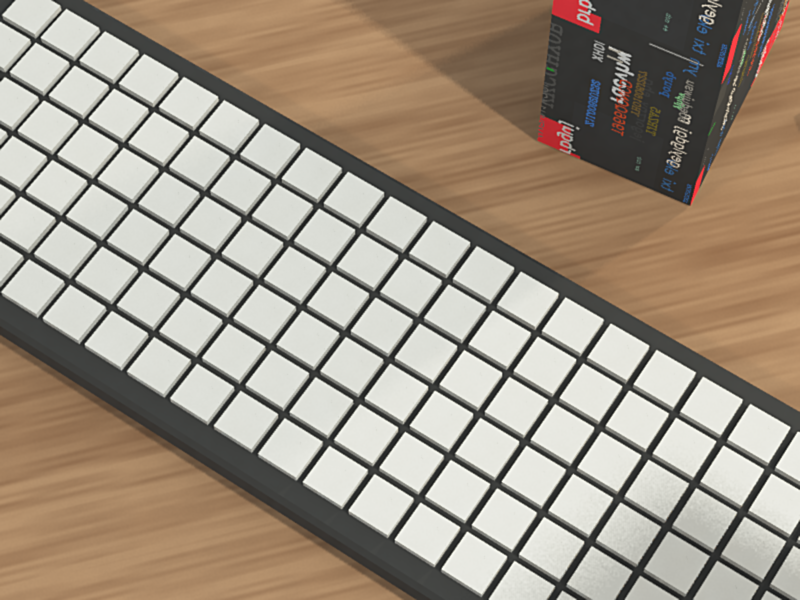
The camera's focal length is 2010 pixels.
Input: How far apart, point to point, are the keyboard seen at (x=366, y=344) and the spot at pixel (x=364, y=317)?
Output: 1.0 centimetres
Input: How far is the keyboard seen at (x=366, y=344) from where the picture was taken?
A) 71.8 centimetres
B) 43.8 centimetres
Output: A)
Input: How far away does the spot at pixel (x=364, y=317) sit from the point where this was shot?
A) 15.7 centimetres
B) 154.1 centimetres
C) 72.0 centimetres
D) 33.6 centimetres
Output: C)
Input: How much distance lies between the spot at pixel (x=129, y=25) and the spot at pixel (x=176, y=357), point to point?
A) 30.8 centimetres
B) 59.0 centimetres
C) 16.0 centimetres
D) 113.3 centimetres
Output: C)
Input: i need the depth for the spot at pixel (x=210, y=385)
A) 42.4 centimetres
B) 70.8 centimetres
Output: B)
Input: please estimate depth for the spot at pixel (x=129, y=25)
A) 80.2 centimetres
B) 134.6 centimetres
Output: A)
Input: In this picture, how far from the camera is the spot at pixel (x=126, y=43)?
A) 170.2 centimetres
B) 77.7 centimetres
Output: B)
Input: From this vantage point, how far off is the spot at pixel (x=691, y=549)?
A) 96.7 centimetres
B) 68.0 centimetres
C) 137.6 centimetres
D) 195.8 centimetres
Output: B)
